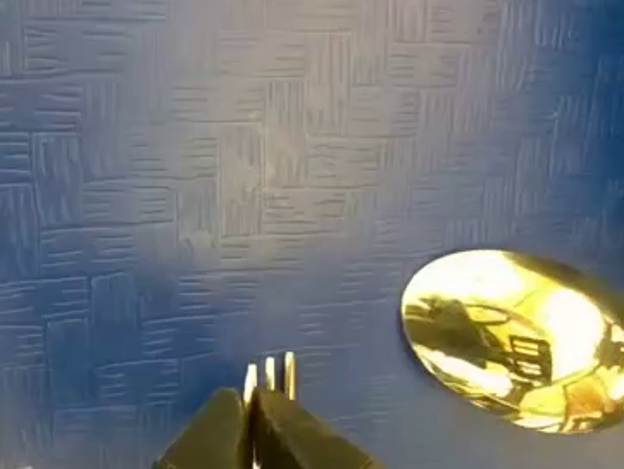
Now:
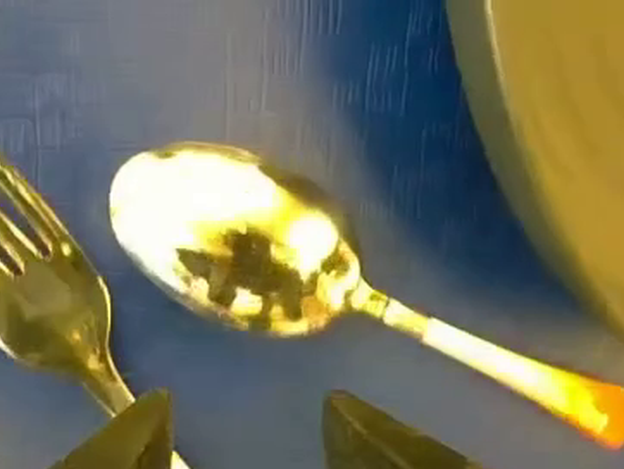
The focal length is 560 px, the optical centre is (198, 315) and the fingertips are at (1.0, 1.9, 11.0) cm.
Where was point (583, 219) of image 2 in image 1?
out of view
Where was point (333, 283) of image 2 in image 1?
[616, 379]
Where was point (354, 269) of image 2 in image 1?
out of view
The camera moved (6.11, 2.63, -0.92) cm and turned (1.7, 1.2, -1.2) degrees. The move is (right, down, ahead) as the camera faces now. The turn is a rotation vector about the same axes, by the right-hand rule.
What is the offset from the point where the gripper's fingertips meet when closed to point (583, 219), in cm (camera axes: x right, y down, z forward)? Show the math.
Same point in image 1: out of view, so can't triangulate
Depth by eye ≈ 14.7 cm
Right of the camera = (x - centre x) × depth / focal length = (583 - 198) × 14.7 / 560 = 10.1 cm
Down from the camera = (y - centre y) × depth / focal length = (219 - 315) × 14.7 / 560 = -2.5 cm
Offset = (right, down, depth) - fingertips = (10.1, -2.5, 14.7) - (1.0, 1.9, 11.0) = (9.1, -4.4, 3.7) cm
Would the fingertips close on that exact spot? no
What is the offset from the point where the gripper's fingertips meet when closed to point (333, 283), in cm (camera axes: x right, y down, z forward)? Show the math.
Same point in image 1: (616, 379)
Lens distortion: small
Without the rotation = (616, 379) rotated by (-1.7, -1.2, 1.2) degrees = (598, 403)
Parallax in x = 598 - 333 = 265 px
Pixels from centre = 598 - 198 = 400 px
Depth = (focal length × move right - pixels from centre × move ahead) / parallax = (560 × 6.11 - 400 × (-0.92)) / 265 = (3421.6 - (-368)) / 265 = 3789.6 / 265 = 14.3 cm
Right of the camera = (x - centre x) × depth / focal length = (333 - 198) × 14.3 / 560 = 3.4 cm
Down from the camera = (y - centre y) × depth / focal length = (283 - 315) × 14.3 / 560 = -0.8 cm
Offset = (right, down, depth) - fingertips = (3.4, -0.8, 14.3) - (1.0, 1.9, 11.0) = (2.4, -2.7, 3.3) cm
Would the fingertips close on that exact spot? no
